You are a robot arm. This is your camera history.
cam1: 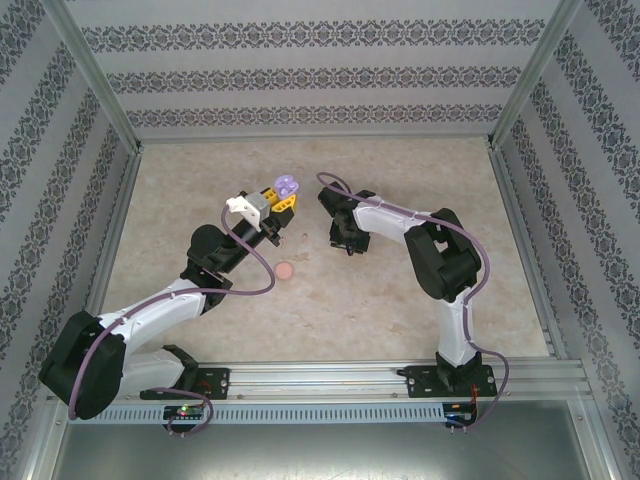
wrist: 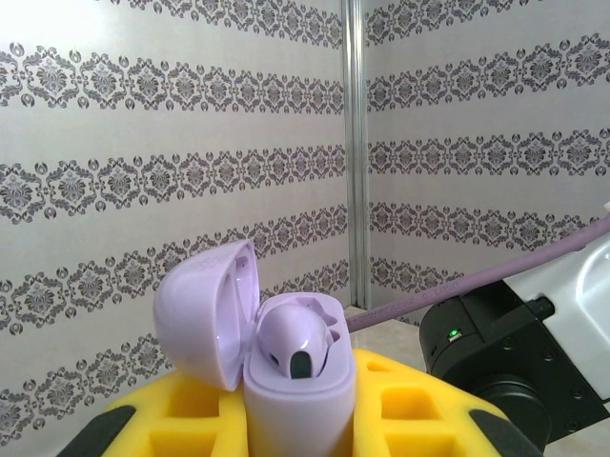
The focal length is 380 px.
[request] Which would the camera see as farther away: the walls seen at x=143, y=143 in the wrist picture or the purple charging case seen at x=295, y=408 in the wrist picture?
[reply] The walls.
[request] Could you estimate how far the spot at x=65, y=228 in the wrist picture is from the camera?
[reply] 48.0 centimeters.
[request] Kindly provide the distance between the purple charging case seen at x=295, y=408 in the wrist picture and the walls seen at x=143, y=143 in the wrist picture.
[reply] 55.3 centimeters.
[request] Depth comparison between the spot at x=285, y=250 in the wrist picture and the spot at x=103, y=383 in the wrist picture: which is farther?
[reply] The spot at x=285, y=250 in the wrist picture.
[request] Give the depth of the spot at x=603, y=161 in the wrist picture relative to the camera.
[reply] 55.7 centimeters.
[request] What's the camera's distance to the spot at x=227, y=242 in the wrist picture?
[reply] 65.9 centimeters.
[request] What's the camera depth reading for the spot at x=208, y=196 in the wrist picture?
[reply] 62.3 centimeters.
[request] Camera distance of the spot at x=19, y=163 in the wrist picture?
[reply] 43.9 centimeters.
